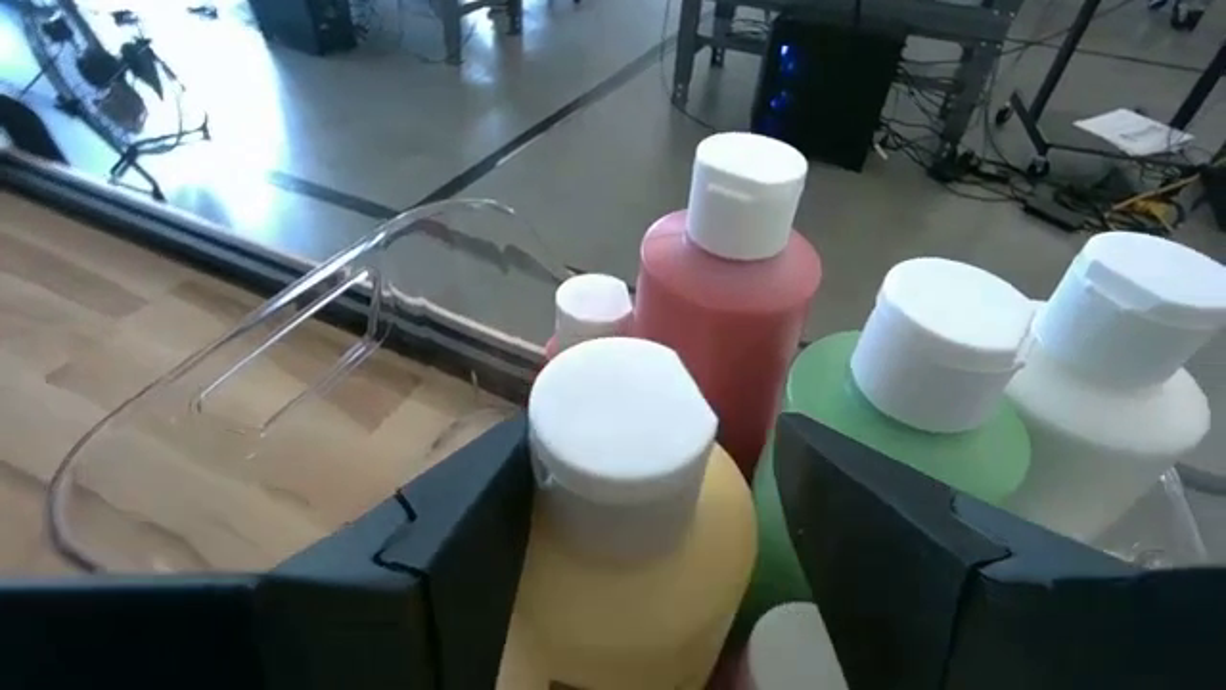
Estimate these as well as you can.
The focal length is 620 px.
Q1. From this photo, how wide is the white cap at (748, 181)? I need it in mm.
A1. 26 millimetres

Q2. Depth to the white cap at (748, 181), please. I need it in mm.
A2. 142 millimetres

